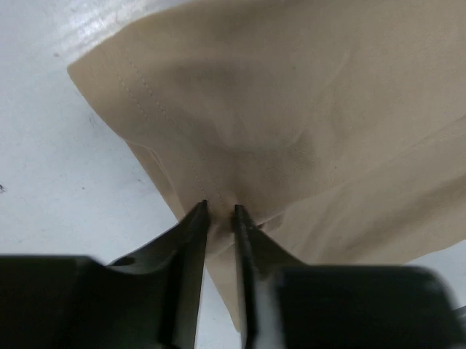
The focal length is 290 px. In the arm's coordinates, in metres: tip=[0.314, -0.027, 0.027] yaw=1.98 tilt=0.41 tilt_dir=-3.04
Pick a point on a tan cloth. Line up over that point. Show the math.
Tan cloth: at (311, 113)
Going straight down, the gripper lands at: (219, 202)
Error right in the image ≈ 0.049 m
Error up in the image ≈ 0.047 m
Image right, in the arm's axes = (cos(yaw), sin(yaw)) = (cos(1.98), sin(1.98)) = (-0.398, 0.917)
Image up, in the arm's axes = (-sin(yaw), cos(yaw)) = (-0.917, -0.398)
Move = error right * image right + error up * image up = 0.049 * (-0.398, 0.917) + 0.047 * (-0.917, -0.398) = (-0.063, 0.026) m
Target = tip + move = (0.314, -0.027) + (-0.063, 0.026) = (0.251, -0.001) m
Distance to move = sqrt((-0.063)^2 + 0.026^2) = 0.068 m
Lined up to begin with (within 0.02 m)? 0.068 >= 0.02, so no
